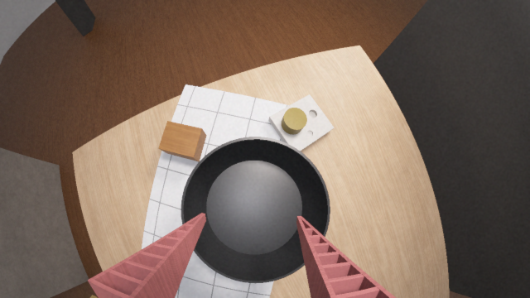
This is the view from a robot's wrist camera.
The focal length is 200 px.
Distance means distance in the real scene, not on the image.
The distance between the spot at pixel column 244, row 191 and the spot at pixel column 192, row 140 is 9.9 centimetres.
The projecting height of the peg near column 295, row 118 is 2.2 centimetres.
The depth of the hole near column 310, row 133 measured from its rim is 0.3 centimetres.
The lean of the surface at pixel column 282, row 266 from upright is 9°.
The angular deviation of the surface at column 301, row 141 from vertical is 90°.
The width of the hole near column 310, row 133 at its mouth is 1.0 centimetres.
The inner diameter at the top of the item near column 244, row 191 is 16.2 centimetres.
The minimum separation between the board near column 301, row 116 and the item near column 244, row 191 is 2.0 centimetres.
